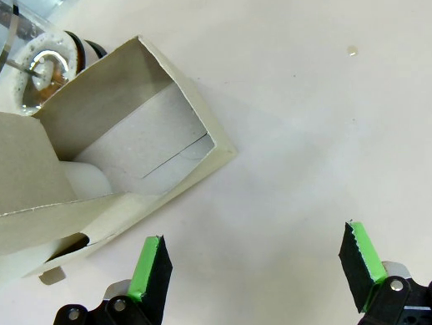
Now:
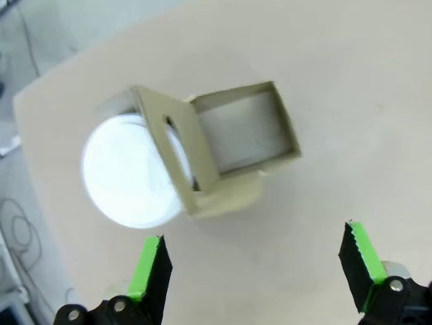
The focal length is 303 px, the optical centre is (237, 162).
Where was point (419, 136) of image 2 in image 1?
[429, 71]
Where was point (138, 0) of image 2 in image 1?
hidden
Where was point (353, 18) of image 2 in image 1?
out of view
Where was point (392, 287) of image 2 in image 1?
on the gripper
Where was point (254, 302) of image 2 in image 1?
out of view
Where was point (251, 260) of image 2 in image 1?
out of view
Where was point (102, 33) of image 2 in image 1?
hidden
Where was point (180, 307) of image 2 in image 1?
out of view
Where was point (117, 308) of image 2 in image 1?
on the gripper
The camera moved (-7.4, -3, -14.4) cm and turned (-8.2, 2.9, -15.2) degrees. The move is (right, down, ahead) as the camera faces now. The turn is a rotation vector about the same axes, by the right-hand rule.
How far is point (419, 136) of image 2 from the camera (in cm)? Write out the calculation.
In image 1: (429, 71)
Lens distortion: too large to triangulate
Depth by eye ≈ 36.2 cm
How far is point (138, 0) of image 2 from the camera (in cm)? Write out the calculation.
In image 1: hidden, so can't triangulate
Depth by eye ≈ 125.4 cm
